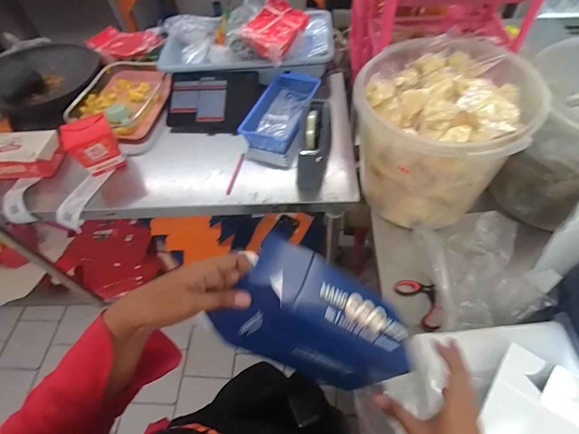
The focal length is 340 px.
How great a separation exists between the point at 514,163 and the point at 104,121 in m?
0.89

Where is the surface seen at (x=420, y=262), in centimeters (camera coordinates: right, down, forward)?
(26.1, 9.0, 67.9)

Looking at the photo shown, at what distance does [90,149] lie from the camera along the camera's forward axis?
0.77m

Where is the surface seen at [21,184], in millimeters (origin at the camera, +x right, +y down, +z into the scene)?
(-639, -77, 812)

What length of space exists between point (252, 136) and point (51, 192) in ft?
1.66

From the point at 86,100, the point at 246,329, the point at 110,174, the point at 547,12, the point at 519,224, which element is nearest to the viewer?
the point at 246,329

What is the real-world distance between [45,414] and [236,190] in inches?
21.15

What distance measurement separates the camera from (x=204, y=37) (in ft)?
3.30

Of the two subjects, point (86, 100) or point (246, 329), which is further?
point (86, 100)

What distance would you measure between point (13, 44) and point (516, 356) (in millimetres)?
1448

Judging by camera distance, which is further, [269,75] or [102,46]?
[102,46]

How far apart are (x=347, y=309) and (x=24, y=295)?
1.36 metres

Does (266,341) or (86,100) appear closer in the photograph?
(266,341)

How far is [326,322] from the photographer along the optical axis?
0.35 metres

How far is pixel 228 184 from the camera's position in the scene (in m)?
0.80

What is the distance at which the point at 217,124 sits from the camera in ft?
2.98

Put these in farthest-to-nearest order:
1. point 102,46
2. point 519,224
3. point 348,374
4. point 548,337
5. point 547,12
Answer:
1. point 547,12
2. point 102,46
3. point 519,224
4. point 548,337
5. point 348,374

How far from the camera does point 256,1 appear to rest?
3.282ft

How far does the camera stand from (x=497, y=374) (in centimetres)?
46.4

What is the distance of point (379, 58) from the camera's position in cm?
63.0

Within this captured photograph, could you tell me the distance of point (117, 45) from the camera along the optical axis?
1.08m

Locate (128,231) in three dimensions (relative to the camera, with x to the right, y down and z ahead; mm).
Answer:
(-573, 51, 1207)

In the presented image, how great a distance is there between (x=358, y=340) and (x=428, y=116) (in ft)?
1.30
